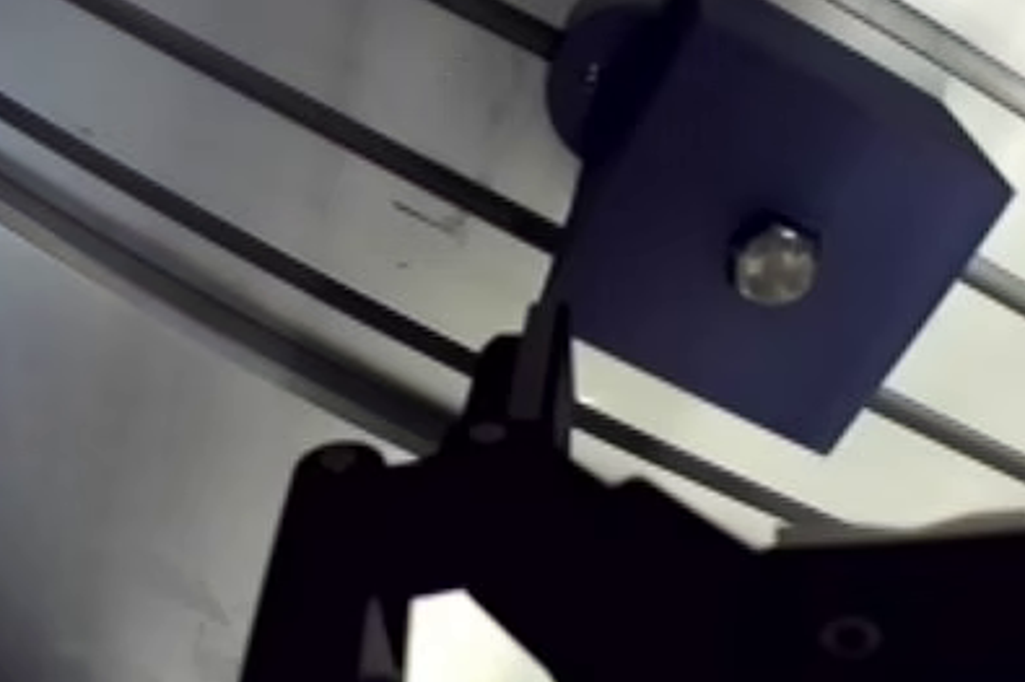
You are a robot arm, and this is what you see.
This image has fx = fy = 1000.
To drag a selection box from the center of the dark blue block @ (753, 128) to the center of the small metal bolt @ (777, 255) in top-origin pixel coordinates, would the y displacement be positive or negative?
positive
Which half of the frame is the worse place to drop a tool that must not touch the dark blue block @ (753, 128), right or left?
right
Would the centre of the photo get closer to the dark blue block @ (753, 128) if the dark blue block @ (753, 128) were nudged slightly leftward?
yes
